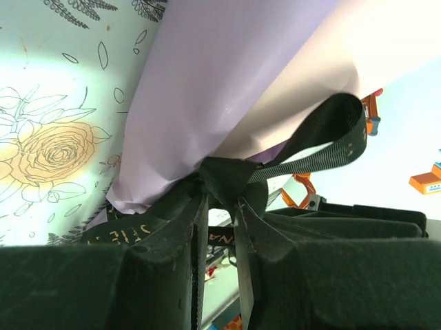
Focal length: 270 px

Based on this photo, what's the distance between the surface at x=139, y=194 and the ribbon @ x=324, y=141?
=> Roughly 0.113 m.
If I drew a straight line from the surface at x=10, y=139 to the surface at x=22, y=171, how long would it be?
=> Roughly 0.021 m.
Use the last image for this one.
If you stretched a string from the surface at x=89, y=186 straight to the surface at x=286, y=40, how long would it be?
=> Roughly 0.146 m.
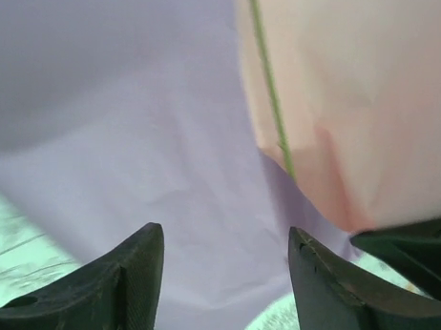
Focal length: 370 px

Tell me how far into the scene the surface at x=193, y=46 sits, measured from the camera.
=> Roughly 0.259 m.
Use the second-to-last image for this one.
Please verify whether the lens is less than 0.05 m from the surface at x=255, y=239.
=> No.
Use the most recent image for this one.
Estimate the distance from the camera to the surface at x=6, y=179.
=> Roughly 0.205 m.
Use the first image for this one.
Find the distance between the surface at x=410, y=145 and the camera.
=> Roughly 0.713 m.
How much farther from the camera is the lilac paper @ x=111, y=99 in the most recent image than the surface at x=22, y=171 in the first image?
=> 0.103 m.
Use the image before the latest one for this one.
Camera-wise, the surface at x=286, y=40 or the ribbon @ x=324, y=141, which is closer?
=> The surface at x=286, y=40.
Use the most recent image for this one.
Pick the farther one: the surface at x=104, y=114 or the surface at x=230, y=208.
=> The surface at x=230, y=208.
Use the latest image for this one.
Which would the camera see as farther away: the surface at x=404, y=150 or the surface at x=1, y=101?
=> The surface at x=404, y=150.
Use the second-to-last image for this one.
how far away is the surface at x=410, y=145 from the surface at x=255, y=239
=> Roughly 0.809 m.
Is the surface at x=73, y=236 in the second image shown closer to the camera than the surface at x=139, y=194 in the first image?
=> No.
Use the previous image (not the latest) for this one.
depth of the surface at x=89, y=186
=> Roughly 0.174 m.
